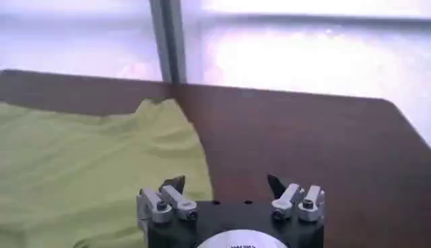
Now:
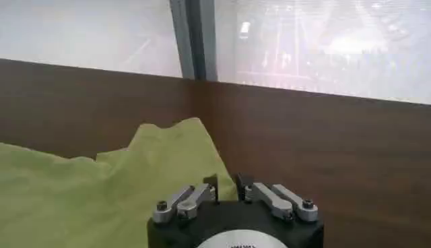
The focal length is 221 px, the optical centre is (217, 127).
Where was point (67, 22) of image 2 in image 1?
[50, 70]
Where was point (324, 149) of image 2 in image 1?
[218, 137]
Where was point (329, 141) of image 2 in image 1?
[221, 132]
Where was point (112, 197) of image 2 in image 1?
[95, 169]
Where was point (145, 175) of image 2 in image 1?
[115, 158]
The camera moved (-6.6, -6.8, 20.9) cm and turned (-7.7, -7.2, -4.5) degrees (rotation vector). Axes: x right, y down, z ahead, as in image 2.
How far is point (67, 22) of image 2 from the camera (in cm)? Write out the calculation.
In image 1: (50, 70)
Lens distortion: small
With the camera's turn undone = (50, 70) rotated by (7.7, 7.2, 4.5) degrees = (89, 31)
Shift in x = 89 - 67 = 22 px
Pixels from centre = 89 - 217 = -128 px
Depth = (focal length * move right - pixels from centre * move ahead) / shift = (221 * (-6.6) - (-128) * 20.9) / 22 = (-1458.6 - (-2675.2)) / 22 = 1216.6 / 22 = 55.3 cm
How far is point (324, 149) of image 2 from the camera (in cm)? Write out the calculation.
In image 1: (218, 137)
Lens distortion: small
With the camera's turn undone = (218, 137) rotated by (7.7, 7.2, 4.5) degrees = (246, 108)
Shift in x = 246 - 324 = -78 px
Pixels from centre = 246 - 217 = 29 px
Depth = (focal length * move right - pixels from centre * move ahead) / shift = (221 * (-6.6) - 29 * 20.9) / (-78) = (-1458.6 - 606.1) / (-78) = -2064.7 / (-78) = 26.5 cm
